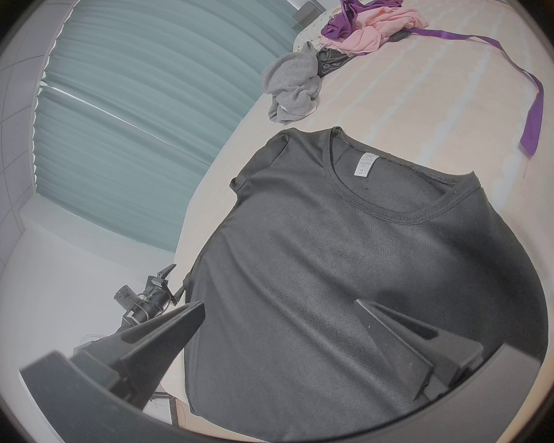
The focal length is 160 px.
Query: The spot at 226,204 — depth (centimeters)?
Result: Looks like 46.8 cm.
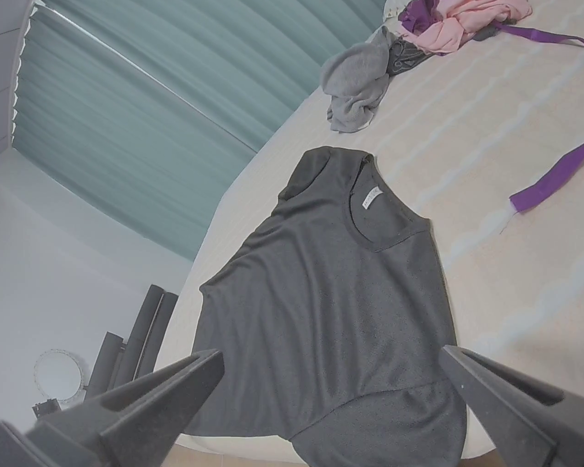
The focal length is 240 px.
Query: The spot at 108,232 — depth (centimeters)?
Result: Looks like 229.1 cm.
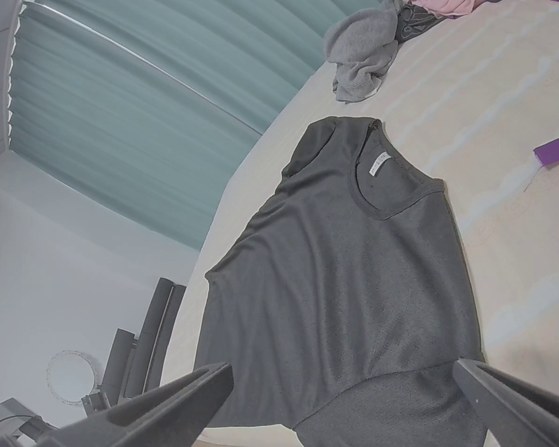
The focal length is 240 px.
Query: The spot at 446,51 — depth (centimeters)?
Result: Looks like 25.9 cm.
